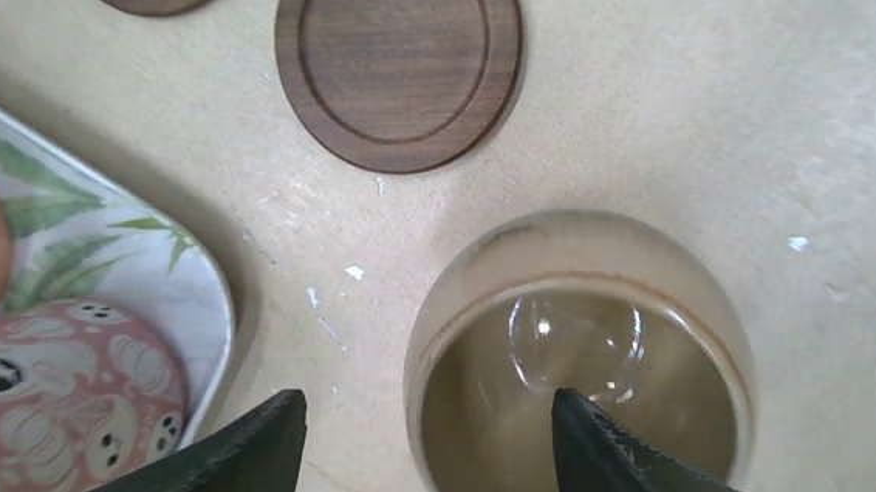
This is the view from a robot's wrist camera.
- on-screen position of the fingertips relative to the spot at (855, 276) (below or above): below
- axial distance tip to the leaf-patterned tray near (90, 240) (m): 0.110
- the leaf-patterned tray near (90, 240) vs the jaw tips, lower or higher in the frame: higher
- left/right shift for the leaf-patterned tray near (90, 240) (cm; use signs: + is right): -14.9
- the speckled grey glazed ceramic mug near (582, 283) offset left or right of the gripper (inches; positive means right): 1.4
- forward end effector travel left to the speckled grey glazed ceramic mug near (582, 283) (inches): 0.5
